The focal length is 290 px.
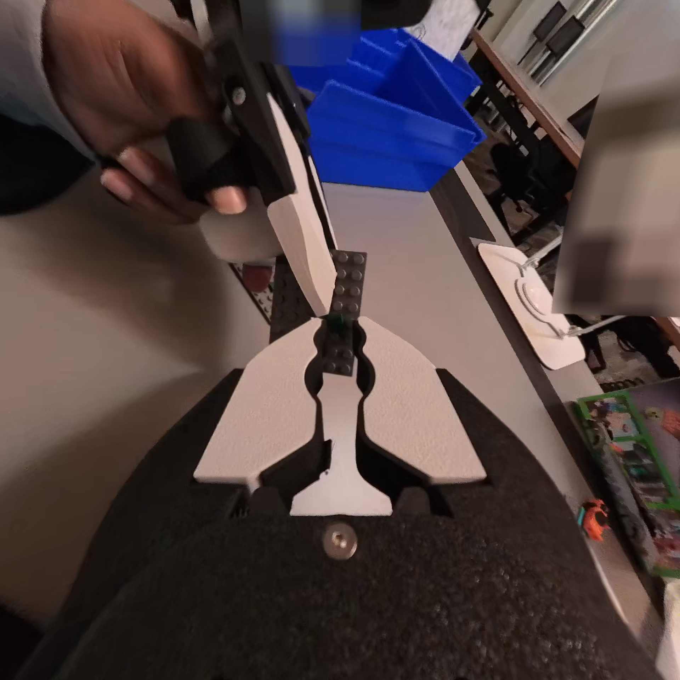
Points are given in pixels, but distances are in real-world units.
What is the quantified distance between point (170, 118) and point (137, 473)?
0.460ft

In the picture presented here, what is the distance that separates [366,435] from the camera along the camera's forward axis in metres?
0.073

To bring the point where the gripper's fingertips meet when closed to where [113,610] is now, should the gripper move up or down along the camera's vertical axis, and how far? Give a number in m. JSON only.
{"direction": "down", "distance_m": 0.048}

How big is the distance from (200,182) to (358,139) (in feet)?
0.799

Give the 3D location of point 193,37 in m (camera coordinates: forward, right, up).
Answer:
(0.314, -0.161, 0.333)

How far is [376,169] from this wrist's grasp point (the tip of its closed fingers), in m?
0.301

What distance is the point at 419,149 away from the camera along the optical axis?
13.86 inches

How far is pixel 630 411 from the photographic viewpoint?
344 millimetres

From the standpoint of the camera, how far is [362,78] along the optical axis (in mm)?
443

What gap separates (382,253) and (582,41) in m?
5.572

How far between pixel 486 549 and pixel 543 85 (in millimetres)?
5833

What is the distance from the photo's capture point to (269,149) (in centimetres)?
10.9

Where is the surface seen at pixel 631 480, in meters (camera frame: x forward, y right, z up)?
(0.327, 0.335, -0.162)

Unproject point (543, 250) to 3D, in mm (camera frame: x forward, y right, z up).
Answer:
(475, 338, 148)

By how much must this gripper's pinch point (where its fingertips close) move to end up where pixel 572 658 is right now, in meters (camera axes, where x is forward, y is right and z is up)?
(-0.106, 0.031, -0.051)

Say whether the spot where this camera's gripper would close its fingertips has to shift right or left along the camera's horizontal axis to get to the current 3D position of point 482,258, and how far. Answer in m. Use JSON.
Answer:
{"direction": "right", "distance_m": 0.225}

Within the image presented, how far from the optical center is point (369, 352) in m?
0.103

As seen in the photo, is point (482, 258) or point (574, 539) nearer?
point (574, 539)

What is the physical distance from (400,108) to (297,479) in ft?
1.107

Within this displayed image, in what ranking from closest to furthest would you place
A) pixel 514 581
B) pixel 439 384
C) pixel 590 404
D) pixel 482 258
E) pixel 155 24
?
pixel 514 581 → pixel 439 384 → pixel 155 24 → pixel 590 404 → pixel 482 258

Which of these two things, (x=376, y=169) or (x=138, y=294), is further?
(x=376, y=169)

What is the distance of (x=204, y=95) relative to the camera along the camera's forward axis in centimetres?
12.0

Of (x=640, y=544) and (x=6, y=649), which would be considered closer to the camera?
(x=6, y=649)

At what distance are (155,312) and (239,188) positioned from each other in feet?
0.365

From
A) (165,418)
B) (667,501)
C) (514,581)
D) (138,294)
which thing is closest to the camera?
(514,581)

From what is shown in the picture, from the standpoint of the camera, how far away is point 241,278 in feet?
0.751

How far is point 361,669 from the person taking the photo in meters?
0.037
